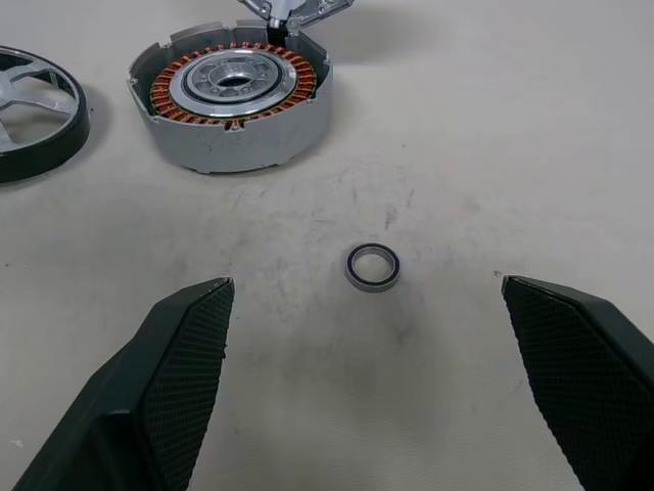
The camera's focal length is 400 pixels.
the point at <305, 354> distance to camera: 13.1 centimeters
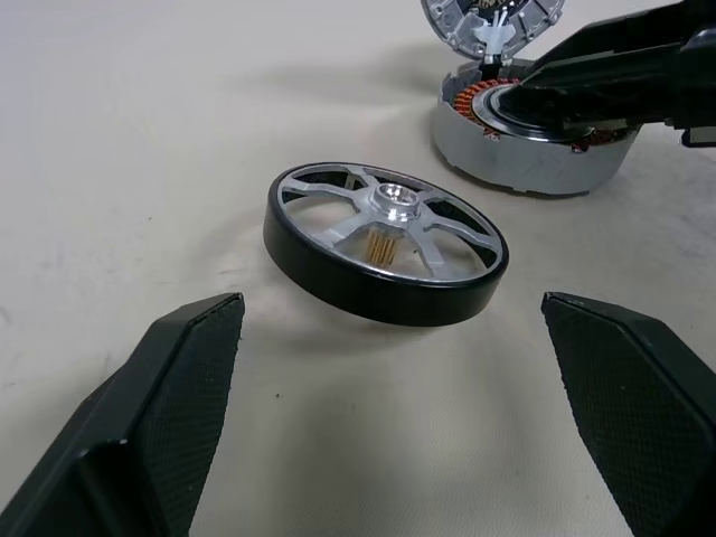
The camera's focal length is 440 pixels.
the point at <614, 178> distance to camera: 21.3 centimeters
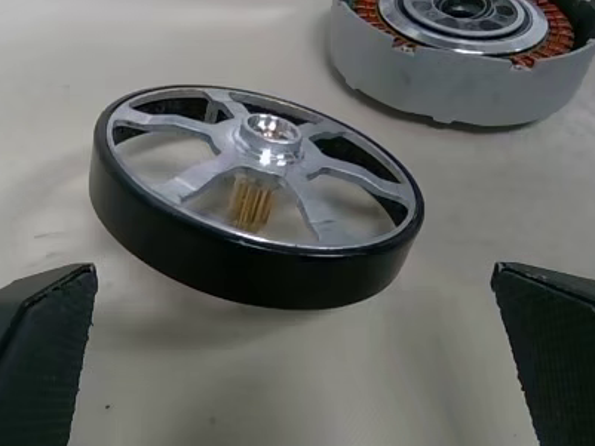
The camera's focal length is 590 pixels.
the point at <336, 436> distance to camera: 12.2 centimeters
